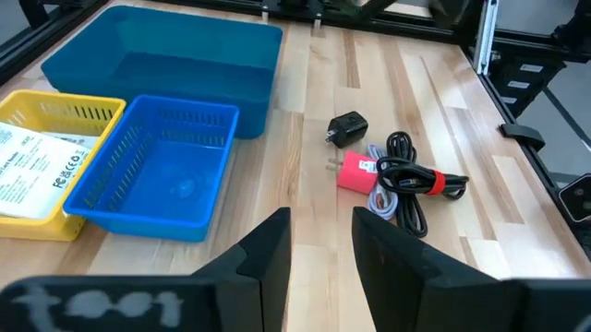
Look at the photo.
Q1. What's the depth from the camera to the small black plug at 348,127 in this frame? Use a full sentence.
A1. The z-distance from the camera to the small black plug at 348,127 is 36.8 cm.

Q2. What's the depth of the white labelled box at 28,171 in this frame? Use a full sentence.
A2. The z-distance from the camera to the white labelled box at 28,171 is 25.2 cm.

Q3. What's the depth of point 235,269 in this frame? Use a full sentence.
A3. The z-distance from the camera to point 235,269 is 6.2 cm.

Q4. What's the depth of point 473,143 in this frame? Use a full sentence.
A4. The z-distance from the camera to point 473,143 is 42.7 cm.

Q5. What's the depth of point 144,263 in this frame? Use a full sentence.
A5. The z-distance from the camera to point 144,263 is 26.3 cm.

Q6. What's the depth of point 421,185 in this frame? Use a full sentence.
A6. The z-distance from the camera to point 421,185 is 31.0 cm.

